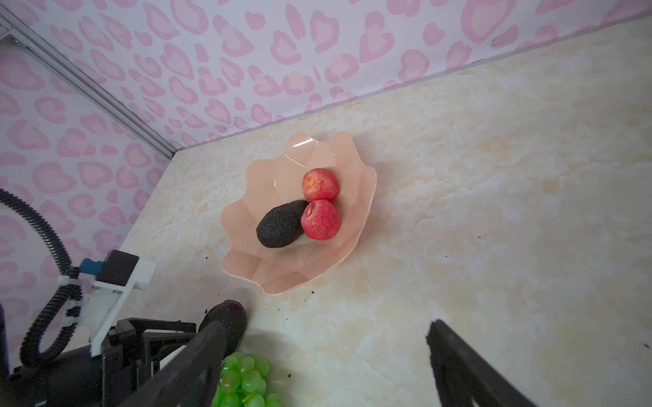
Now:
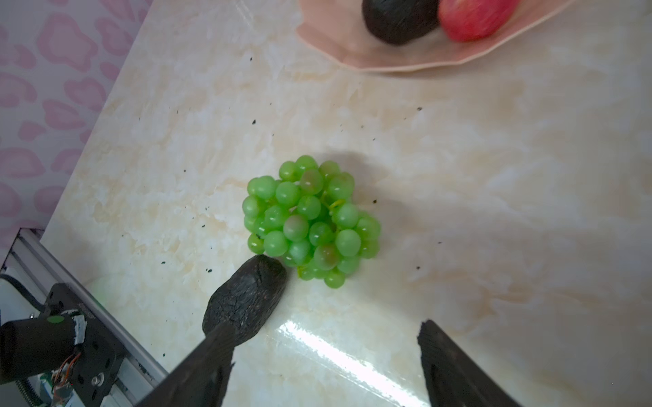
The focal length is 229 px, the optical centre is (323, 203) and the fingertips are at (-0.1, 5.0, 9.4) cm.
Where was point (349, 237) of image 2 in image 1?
out of view
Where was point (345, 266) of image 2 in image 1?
out of view
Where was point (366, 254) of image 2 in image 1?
out of view
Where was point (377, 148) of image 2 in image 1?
[289, 326]
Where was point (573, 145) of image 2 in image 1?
[399, 313]
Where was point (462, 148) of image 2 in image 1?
[340, 321]
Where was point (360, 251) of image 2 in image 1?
out of view
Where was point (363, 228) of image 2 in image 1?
out of view
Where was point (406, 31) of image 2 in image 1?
[286, 238]
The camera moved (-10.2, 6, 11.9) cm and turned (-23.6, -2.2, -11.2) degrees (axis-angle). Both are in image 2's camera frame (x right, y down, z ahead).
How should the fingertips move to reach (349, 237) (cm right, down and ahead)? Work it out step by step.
Same point in image 1: out of view, so can't triangulate
Depth ≈ 15.9 cm
Right of the camera ≈ 1.8 cm
Down from the camera ≈ 2.2 cm
From the fingertips = (right, down, depth) − fingertips = (1.8, 2.2, 15.9) − (-0.1, 5.0, 9.4) = (1.9, -2.8, 6.5) cm
Between the fingers? no
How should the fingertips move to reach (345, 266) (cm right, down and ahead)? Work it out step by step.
Same point in image 1: out of view, so can't triangulate
Depth ≈ 17.0 cm
Right of the camera ≈ 1.6 cm
Down from the camera ≈ 4.4 cm
From the fingertips = (right, down, depth) − fingertips = (1.6, 4.4, 17.0) − (-0.1, 5.0, 9.4) = (1.7, -0.6, 7.6) cm
Between the fingers? no
